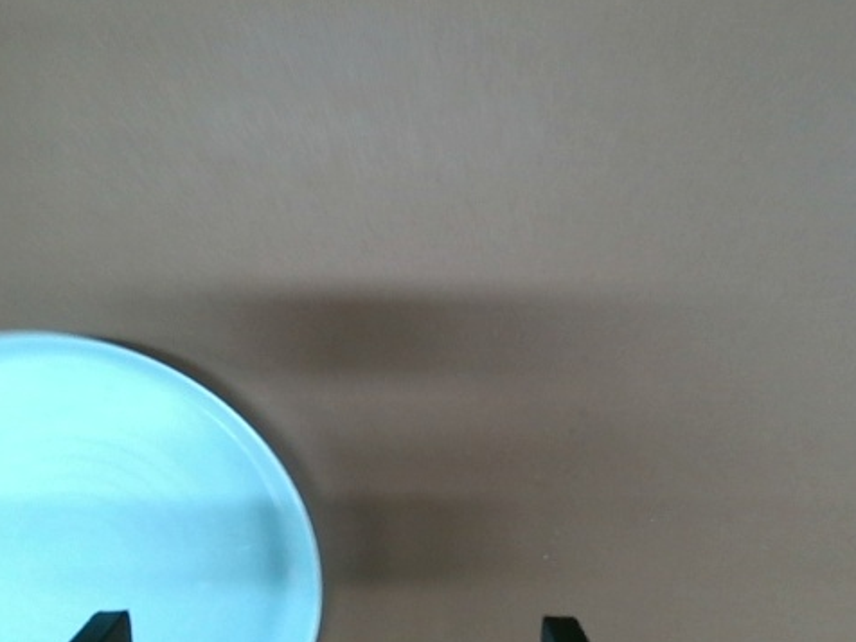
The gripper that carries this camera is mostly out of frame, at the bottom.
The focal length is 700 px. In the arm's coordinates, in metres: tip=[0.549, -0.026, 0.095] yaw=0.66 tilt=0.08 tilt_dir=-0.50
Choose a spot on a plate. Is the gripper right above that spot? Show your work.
Plate: at (15, 484)
Spot straight below the gripper: (348, 491)
Offset right in the picture ≈ -0.121 m
Offset up in the picture ≈ 0.005 m
Picture right, in the arm's axes = (cos(yaw), sin(yaw)) = (cos(0.66), sin(0.66)) = (0.790, 0.613)
Picture up, in the arm's axes = (-sin(yaw), cos(yaw)) = (-0.613, 0.790)
Move = offset right × picture right + offset up × picture up = -0.121 × (0.790, 0.613) + 0.005 × (-0.613, 0.790) = (-0.099, -0.070) m
Goal = tip + move = (0.549, -0.026) + (-0.099, -0.070) = (0.450, -0.096) m
Distance to move = √((-0.099)² + (-0.070)²) = 0.121 m
Lined up (within 0.02 m)? 0.121 ≥ 0.02, so no
